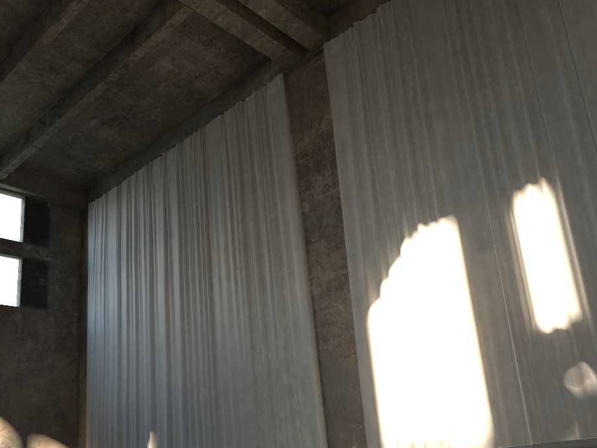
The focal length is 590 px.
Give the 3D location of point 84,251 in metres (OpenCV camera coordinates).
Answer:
(-6.08, 0.78, 16.81)

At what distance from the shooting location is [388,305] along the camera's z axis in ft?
30.1

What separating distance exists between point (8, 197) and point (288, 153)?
1395 inches

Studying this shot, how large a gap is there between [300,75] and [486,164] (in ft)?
16.0

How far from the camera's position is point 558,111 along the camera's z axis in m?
8.13

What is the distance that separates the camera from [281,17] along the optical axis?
11.1 m

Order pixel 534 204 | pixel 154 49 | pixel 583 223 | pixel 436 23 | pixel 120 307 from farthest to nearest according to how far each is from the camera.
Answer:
1. pixel 120 307
2. pixel 154 49
3. pixel 436 23
4. pixel 534 204
5. pixel 583 223

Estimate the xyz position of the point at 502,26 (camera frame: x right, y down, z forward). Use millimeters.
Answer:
(3048, -2920, 9108)

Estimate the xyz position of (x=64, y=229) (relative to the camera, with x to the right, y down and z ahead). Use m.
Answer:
(-6.62, 0.18, 16.82)

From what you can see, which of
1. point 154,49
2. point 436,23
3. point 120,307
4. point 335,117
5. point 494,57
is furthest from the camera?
point 120,307

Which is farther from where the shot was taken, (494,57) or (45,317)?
(45,317)

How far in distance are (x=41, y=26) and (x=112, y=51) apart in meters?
1.44

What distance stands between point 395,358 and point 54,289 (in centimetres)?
1078

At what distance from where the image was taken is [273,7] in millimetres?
10882

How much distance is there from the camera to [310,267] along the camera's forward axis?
10742 millimetres

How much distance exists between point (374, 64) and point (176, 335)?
6.90m

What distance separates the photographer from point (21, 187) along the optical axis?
1596 centimetres

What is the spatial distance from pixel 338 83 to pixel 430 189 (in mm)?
3086

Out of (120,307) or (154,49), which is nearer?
(154,49)

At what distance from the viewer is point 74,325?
16.0 meters

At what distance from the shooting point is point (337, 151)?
10.8 meters

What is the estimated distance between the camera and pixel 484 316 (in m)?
8.06

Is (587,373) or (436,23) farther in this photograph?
(436,23)
